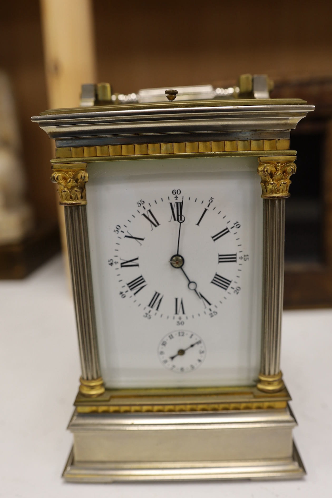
Measured end to end, the fluted column located at x=273, y=265 is approximately 0.10 m.
In reality, the white enamel dial located at x=176, y=269 is 0.07 m wide.
In the real world, the longest dimension of the carriage clock is about 0.17 m.
For the clock case versus the silver-plated cornice, the larger object is the clock case.
